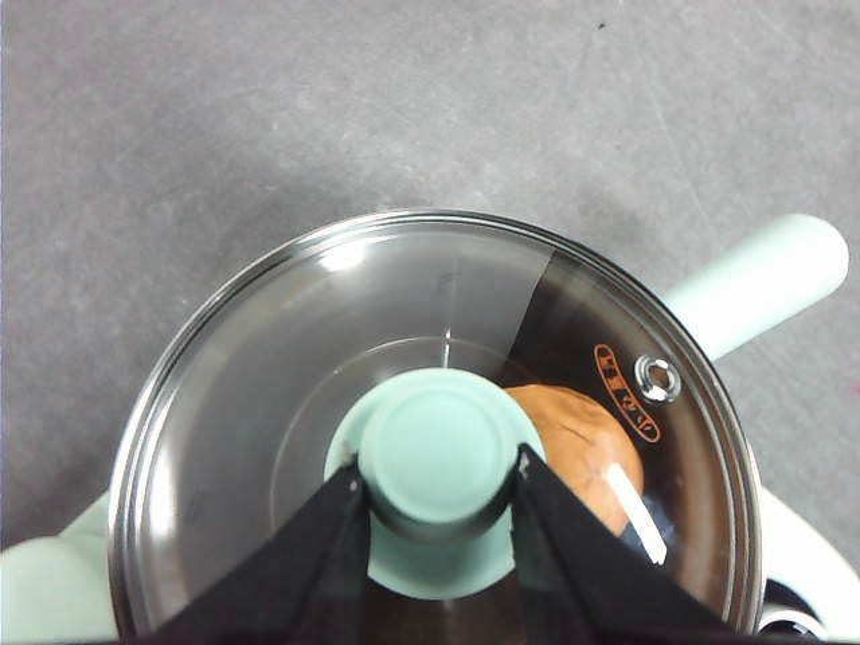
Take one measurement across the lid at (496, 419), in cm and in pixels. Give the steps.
Physical size ≈ 15.8 cm
Edge pixels: (129, 422), (736, 418)
Size in pixels = √((736 − 129)² + (422 − 418)²) = 607 px
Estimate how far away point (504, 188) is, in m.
0.35
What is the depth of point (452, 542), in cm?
11.0
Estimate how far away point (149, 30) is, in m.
0.38
